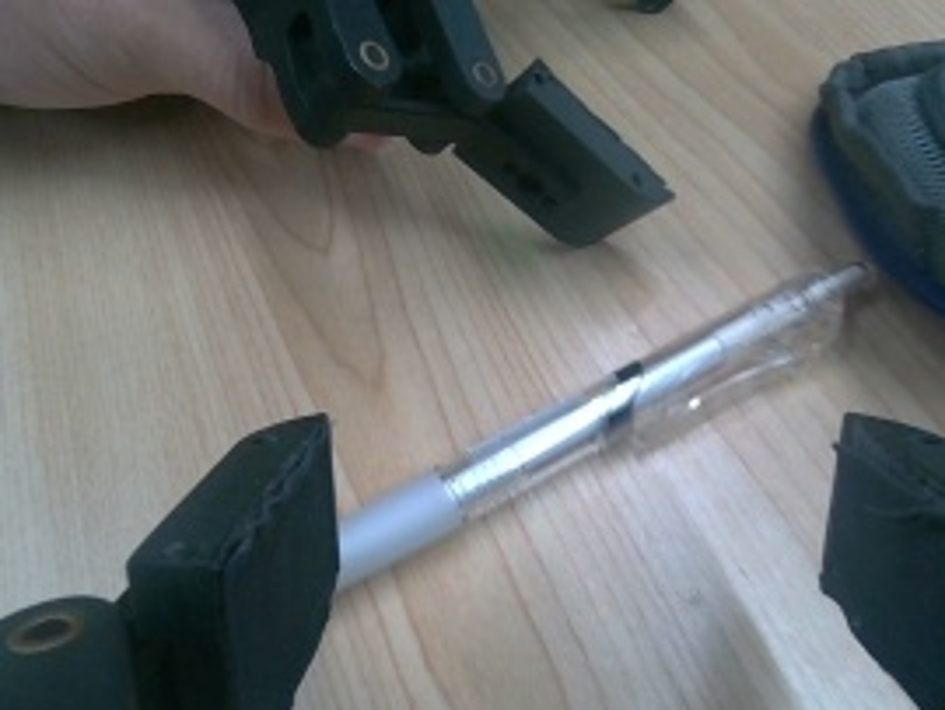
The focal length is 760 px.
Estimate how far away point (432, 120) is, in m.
0.13
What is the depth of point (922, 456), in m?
0.08
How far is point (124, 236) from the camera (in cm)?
17.7
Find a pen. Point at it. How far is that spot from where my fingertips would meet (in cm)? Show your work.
Where the fingertips would meet: pixel (576, 463), depth ≈ 11.2 cm
Pen: pixel (670, 389), depth ≈ 13.9 cm
Ahead = object depth - fingertip depth = 13.9 - 11.2 = 2.7 cm
Right of the fingertips ≈ 1.9 cm
Down from the fingertips ≈ -1.2 cm
Total distance = sqrt(ahead^2 + right^2 + down^2) = sqrt(2.7^2 + 1.9^2 + (-1.2)^2) = 3.5 cm
